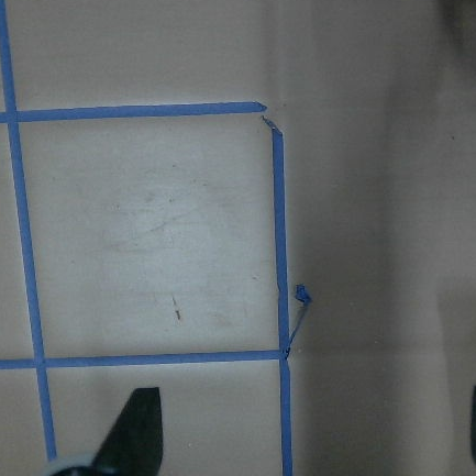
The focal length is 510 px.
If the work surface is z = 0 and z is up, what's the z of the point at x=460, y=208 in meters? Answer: It's 0.000 meters up.
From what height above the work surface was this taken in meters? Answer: The camera is at 0.462 meters.
